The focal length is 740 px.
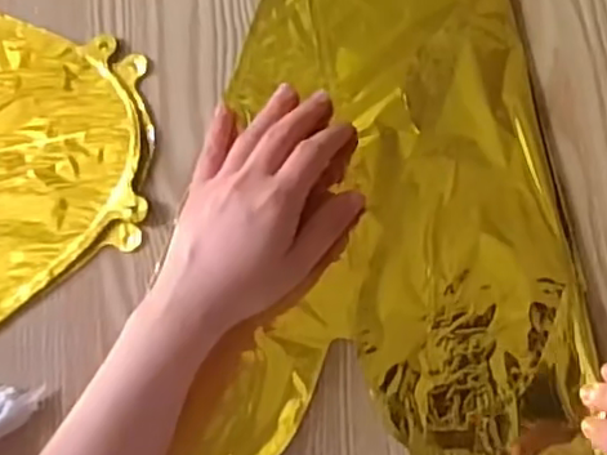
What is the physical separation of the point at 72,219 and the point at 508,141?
0.260 m

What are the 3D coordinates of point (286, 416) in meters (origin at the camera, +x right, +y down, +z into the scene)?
(-0.007, 0.105, 0.429)

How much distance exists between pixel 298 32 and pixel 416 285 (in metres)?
0.176

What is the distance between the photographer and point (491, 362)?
15.95 inches

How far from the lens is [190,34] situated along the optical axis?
485mm

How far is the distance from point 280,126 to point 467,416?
19.2cm

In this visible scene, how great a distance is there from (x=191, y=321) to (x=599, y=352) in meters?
0.220

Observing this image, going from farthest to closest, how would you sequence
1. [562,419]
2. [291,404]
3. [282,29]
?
[282,29]
[291,404]
[562,419]

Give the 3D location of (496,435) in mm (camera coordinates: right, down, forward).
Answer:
(105, 113, 398)

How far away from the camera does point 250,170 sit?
1.376 feet

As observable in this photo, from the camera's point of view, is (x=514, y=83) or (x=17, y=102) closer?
(x=514, y=83)

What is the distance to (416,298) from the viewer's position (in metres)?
0.423

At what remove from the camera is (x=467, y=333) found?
41.2 centimetres

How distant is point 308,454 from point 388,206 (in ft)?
0.474

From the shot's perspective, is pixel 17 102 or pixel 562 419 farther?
pixel 17 102

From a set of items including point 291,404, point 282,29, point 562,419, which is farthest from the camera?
point 282,29

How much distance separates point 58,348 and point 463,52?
29.3 cm

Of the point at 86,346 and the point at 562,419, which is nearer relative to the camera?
the point at 562,419

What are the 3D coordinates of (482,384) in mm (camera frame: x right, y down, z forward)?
(99, 87, 405)

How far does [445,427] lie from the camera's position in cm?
40.6

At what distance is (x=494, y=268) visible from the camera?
414mm

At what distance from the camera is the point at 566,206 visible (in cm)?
41.6

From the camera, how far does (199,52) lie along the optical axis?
18.95 inches
